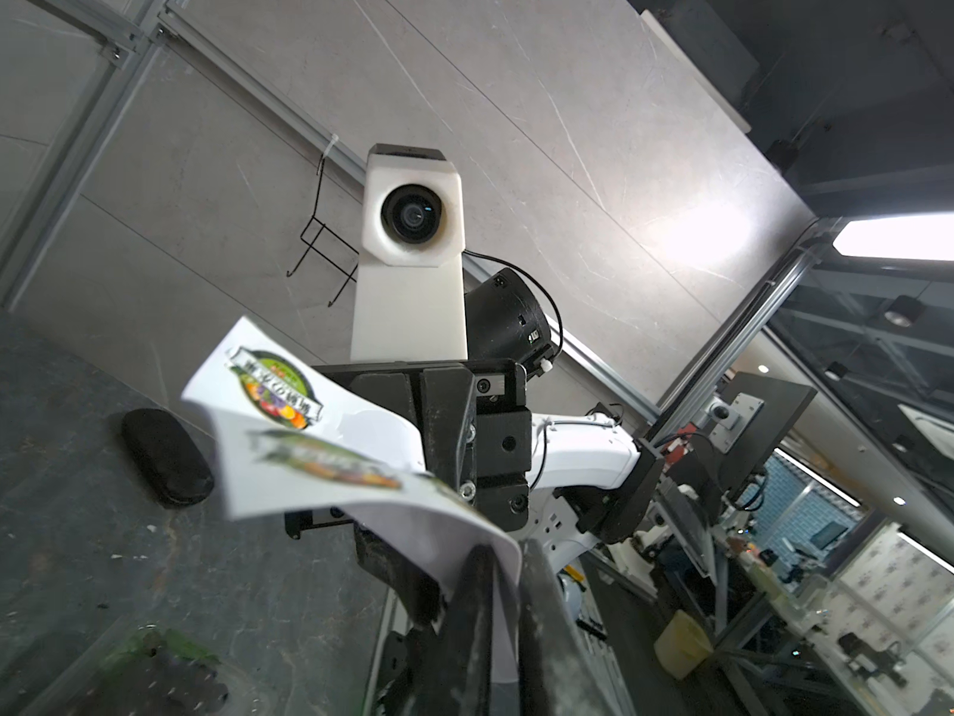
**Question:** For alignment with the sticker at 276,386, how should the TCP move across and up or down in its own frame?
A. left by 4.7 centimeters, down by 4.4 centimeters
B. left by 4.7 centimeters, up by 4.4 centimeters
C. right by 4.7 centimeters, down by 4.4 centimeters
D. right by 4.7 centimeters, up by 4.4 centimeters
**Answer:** B

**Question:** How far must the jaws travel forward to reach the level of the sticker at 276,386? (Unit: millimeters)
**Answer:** 7 millimeters.

